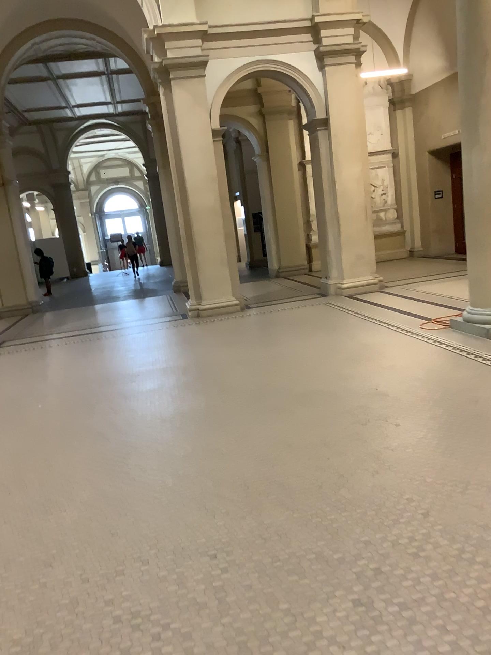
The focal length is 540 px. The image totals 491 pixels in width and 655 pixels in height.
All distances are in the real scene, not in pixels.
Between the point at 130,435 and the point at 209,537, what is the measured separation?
1.66 meters

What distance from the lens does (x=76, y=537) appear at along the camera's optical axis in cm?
286

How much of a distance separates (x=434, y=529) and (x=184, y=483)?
1.46 metres

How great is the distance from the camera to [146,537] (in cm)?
278

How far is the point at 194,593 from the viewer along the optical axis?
2305 mm

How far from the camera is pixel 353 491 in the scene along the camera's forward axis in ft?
9.77

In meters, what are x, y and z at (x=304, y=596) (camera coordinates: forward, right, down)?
(2.21, 0.24, 1.12)

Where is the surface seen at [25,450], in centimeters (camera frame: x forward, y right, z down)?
(414, -166, 99)

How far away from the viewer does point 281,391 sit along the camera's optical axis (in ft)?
15.8

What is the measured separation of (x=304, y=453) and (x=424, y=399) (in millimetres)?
1259

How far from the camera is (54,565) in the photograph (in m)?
2.65

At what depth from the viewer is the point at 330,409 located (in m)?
4.25

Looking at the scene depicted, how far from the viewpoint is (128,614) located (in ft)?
7.33

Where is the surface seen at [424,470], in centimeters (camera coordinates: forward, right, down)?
(311, 103, 86)

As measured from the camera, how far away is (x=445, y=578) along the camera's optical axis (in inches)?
87.8

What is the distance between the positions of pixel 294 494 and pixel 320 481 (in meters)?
0.20

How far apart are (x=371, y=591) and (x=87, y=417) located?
3121 millimetres
